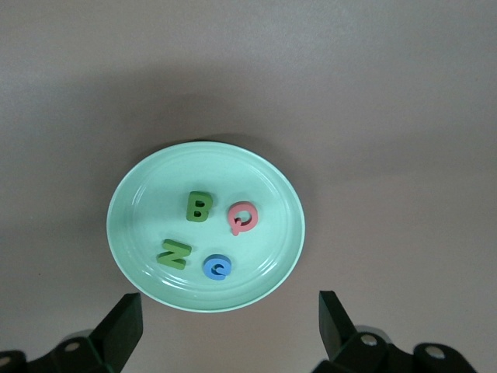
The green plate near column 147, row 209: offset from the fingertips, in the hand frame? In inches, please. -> left 3.7 inches; up 0.8 inches; forward 6.0 inches
